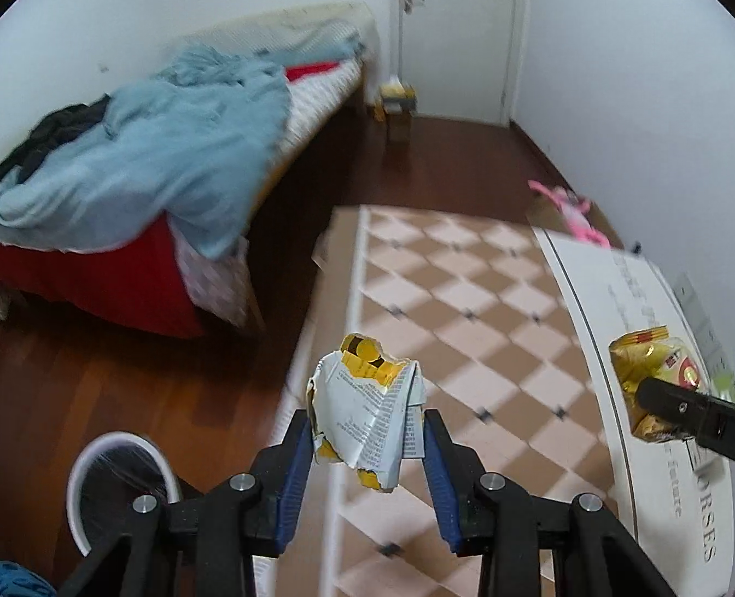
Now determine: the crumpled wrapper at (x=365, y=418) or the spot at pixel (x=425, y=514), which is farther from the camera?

The spot at pixel (x=425, y=514)

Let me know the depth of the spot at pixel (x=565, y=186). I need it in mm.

1465 mm

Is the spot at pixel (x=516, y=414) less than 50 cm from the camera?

Yes

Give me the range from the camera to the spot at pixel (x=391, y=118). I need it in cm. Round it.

177 cm

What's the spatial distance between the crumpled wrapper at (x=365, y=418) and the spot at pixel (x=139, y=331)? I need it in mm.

1076 mm

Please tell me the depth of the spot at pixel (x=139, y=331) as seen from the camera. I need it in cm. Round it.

90 cm

